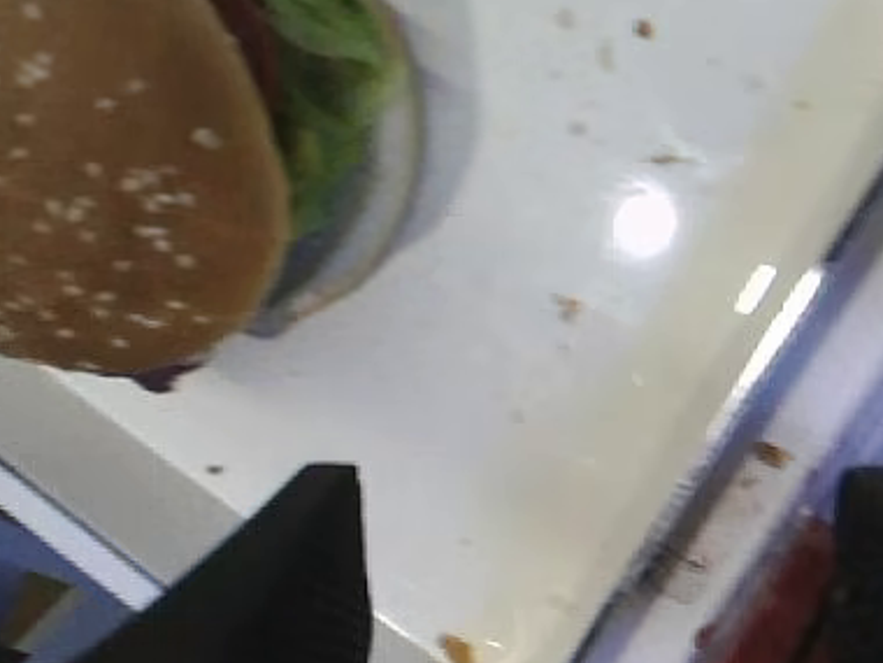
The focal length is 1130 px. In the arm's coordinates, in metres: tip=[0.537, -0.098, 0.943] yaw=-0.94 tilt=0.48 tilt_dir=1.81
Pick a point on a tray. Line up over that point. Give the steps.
Tray: pixel (684, 36)
Where the gripper would land: (855, 300)
Offset right in the image: about -0.037 m
Offset up in the image: about 0.052 m
Image right, in the arm's axes = (cos(yaw), sin(yaw)) = (cos(-0.94), sin(-0.94)) = (0.590, -0.808)
Image up, in the arm's axes = (-sin(yaw), cos(yaw)) = (0.808, 0.590)
Move = offset right * image right + offset up * image up = -0.037 * (0.590, -0.808) + 0.052 * (0.808, 0.590) = (0.020, 0.061) m
Goal = tip + move = (0.537, -0.098) + (0.020, 0.061) = (0.557, -0.037) m
Length of the move = sqrt(0.020^2 + 0.061^2) = 0.064 m
Already lined up (within 0.02 m)? 0.064 >= 0.02, so no
